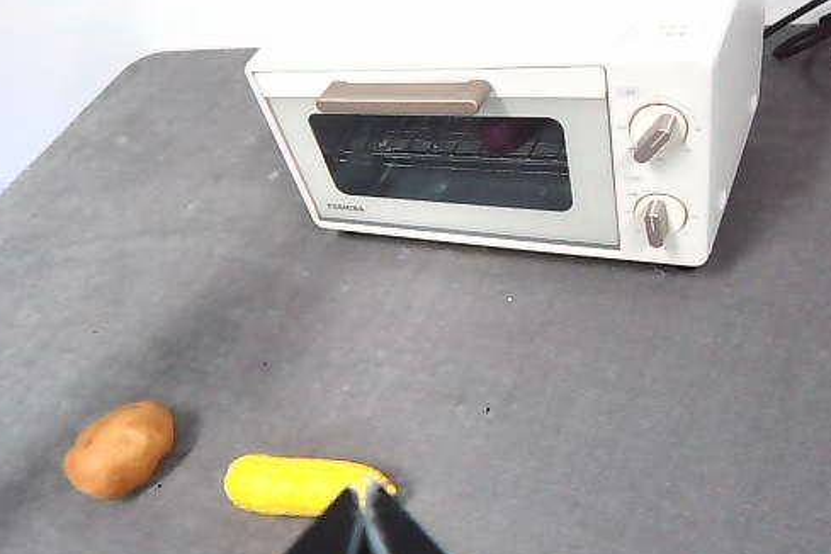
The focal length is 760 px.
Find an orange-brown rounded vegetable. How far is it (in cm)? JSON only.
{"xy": [118, 452], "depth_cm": 60.7}
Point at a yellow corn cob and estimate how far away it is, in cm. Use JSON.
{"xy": [294, 486], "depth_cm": 55.0}
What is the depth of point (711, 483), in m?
0.500
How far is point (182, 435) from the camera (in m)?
0.662
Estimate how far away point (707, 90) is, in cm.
47.0
